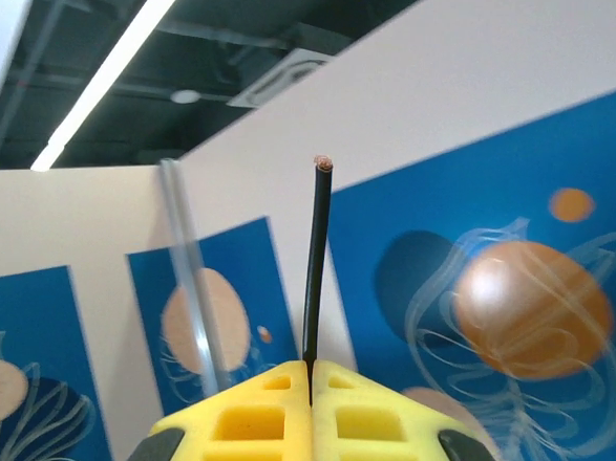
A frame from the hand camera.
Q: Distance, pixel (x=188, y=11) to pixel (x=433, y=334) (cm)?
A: roughly 270.9cm
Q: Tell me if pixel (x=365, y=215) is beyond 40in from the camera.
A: no
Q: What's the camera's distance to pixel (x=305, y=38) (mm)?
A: roughly 3180mm
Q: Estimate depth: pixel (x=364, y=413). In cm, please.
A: roughly 7.1cm
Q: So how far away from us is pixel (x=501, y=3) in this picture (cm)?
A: roughly 44.4cm
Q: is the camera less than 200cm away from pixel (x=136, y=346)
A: yes
